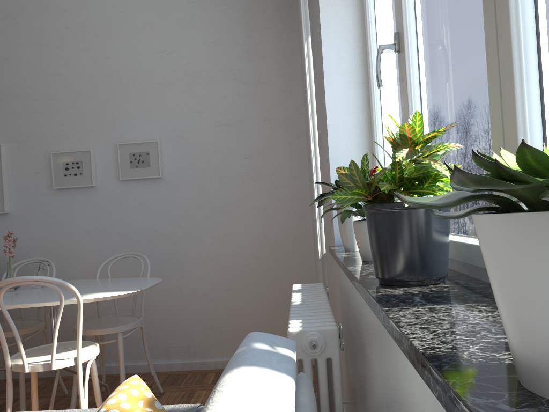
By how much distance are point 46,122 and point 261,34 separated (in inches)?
68.8

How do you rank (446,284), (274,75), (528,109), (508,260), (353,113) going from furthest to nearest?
1. (274,75)
2. (353,113)
3. (446,284)
4. (528,109)
5. (508,260)

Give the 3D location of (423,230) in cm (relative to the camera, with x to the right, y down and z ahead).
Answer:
(32, 4, 100)

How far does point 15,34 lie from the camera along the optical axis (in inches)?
142

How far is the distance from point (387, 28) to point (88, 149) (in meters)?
2.46

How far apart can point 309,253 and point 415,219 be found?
251 cm

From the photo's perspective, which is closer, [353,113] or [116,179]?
[353,113]

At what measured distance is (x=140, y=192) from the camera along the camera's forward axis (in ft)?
11.7

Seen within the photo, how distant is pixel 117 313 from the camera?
3.14 meters

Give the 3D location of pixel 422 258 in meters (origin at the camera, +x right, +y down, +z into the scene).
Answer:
(0.31, 0.09, 1.01)

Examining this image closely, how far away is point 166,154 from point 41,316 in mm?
1558

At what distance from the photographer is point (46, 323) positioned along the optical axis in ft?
10.2

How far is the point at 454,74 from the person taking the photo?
4.00 feet

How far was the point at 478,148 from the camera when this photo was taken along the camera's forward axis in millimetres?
1093

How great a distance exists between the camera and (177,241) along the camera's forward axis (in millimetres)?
3543

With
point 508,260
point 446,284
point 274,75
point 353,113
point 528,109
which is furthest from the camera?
point 274,75

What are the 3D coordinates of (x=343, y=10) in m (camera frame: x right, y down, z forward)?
(0.35, -1.02, 2.38)

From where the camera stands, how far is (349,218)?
1.95 meters

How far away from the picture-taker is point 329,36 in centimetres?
239

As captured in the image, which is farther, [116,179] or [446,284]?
[116,179]

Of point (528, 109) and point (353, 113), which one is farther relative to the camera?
point (353, 113)

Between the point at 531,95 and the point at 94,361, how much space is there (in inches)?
90.7

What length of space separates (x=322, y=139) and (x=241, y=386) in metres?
2.28
